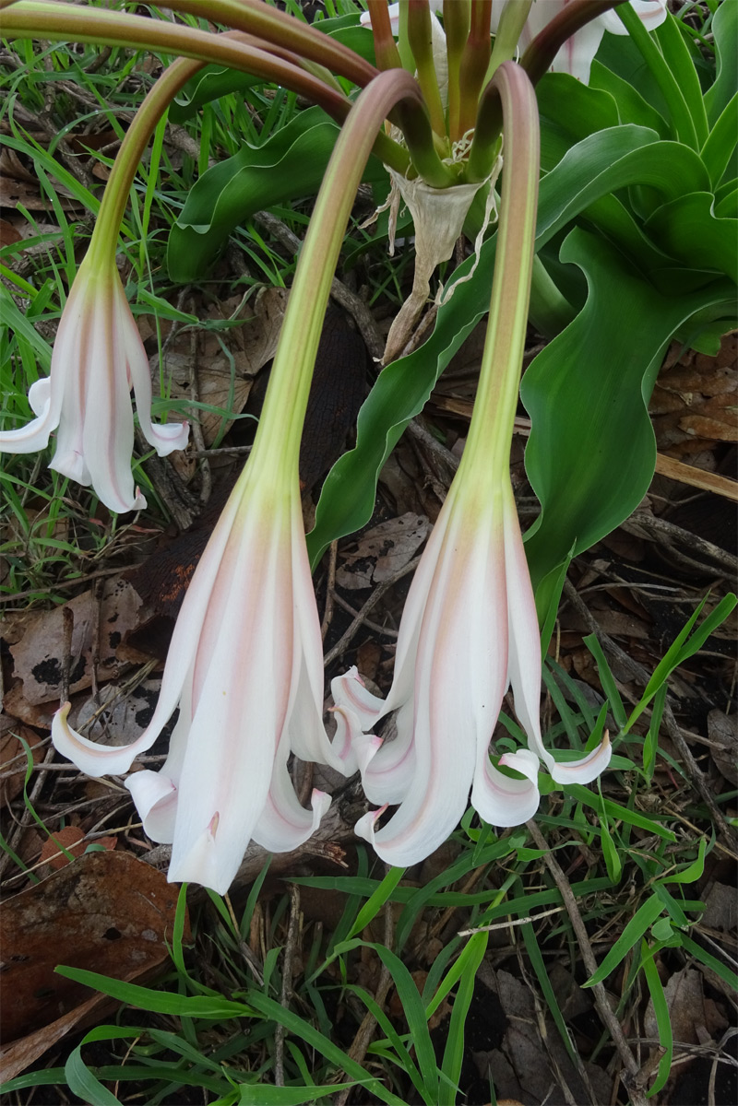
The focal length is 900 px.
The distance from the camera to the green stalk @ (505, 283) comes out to 17.6 centimeters.
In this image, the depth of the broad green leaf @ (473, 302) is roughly 24.2 centimeters.
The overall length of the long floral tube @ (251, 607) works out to 15.6 centimeters.
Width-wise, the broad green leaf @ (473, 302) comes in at 5.7 centimeters.
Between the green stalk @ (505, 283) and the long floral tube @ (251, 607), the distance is 8.0 centimeters.
